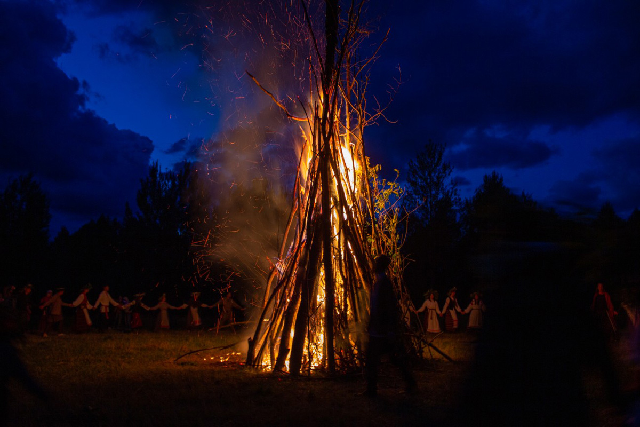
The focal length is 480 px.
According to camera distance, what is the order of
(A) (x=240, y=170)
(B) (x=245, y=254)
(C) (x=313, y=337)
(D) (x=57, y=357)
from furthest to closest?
(B) (x=245, y=254), (A) (x=240, y=170), (D) (x=57, y=357), (C) (x=313, y=337)

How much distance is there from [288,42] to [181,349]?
6.90 meters

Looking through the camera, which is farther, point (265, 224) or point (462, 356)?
point (265, 224)

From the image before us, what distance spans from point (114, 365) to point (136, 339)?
532 cm

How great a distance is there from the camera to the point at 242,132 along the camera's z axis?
931 cm

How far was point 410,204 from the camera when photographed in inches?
1261

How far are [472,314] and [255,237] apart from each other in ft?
26.6

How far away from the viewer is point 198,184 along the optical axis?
1140 inches

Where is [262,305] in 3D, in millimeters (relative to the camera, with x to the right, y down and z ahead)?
(-946, 1509, 8000)

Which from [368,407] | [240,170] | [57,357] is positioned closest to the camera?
[368,407]

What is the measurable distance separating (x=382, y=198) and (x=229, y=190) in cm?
1595

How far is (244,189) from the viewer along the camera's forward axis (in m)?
20.9

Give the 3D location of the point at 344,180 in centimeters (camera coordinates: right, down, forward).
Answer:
(39, -51, 757)

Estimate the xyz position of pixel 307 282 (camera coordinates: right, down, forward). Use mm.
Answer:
(-181, 988, 6988)

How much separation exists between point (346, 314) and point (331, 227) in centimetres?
130

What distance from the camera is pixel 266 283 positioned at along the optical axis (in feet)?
26.7

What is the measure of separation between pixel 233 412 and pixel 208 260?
1690 centimetres

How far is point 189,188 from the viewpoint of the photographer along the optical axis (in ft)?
99.8

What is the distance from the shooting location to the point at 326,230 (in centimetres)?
709

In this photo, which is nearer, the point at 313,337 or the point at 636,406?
the point at 636,406

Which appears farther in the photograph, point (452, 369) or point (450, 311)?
point (450, 311)

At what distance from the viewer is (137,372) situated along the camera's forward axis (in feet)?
24.2

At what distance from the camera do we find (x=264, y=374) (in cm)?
684
